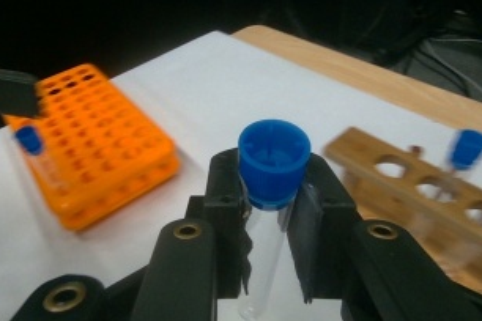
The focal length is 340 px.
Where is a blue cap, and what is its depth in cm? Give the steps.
Location: (274, 143)
Edges: (274, 120), (274, 208)
Size in the image = 208 - 120 = 88 px
Actual size ≈ 1.9 cm
Depth = focal length * actual size / size in the image = 340 * 1.9 / 88 = 7.3 cm
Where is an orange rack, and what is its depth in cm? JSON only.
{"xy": [112, 151], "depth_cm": 33.0}
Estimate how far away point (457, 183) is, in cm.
21.0
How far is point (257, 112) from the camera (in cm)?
43.0
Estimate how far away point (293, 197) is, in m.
0.078
